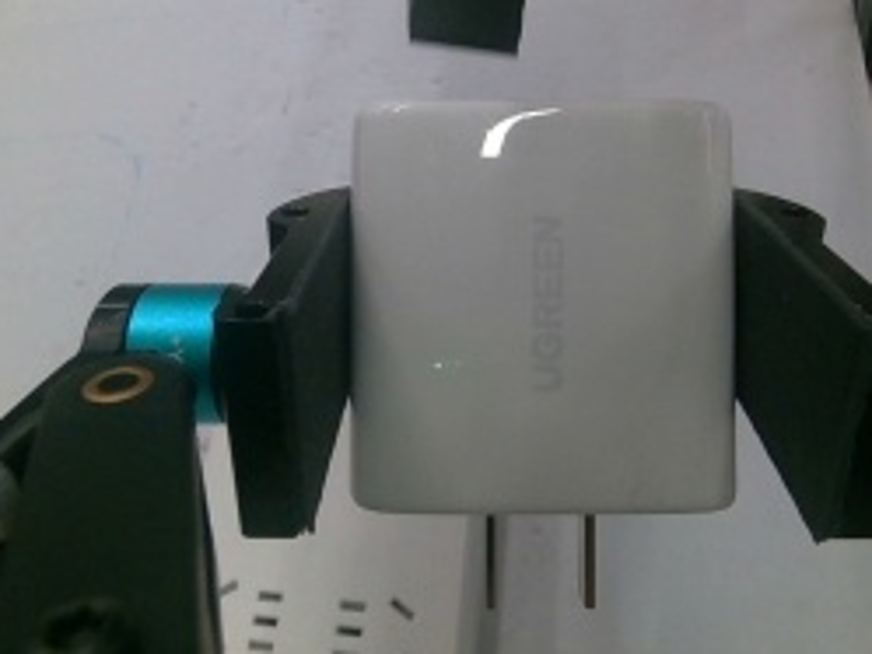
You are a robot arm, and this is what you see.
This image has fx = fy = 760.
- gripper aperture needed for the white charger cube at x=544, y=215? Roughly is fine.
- About 5 centimeters.
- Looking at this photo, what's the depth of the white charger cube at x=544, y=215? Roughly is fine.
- About 9 centimeters.
